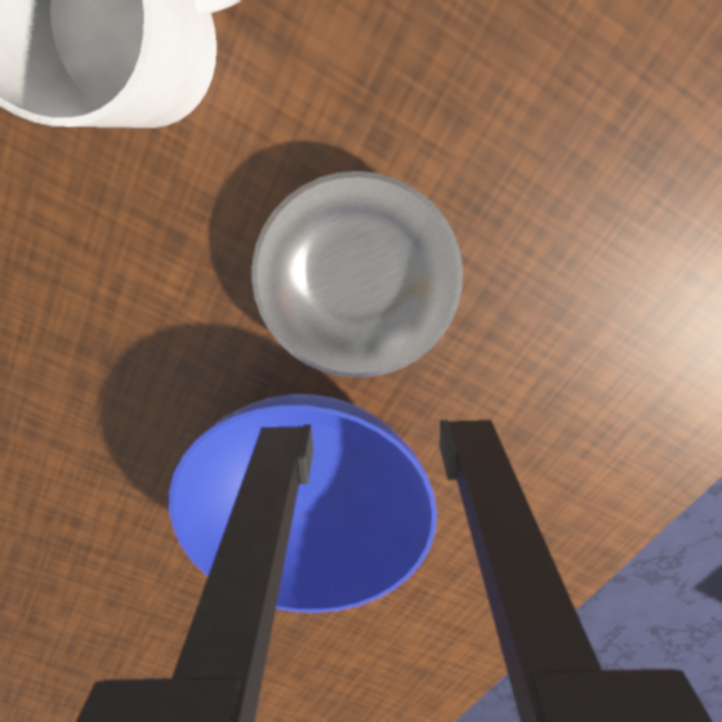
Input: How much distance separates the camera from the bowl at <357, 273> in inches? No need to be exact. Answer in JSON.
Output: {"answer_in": 12}
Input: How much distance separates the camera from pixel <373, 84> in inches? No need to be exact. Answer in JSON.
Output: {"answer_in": 11}
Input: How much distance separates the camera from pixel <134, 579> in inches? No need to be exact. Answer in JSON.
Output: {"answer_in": 17}
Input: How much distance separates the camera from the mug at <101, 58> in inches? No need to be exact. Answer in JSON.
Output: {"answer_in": 11}
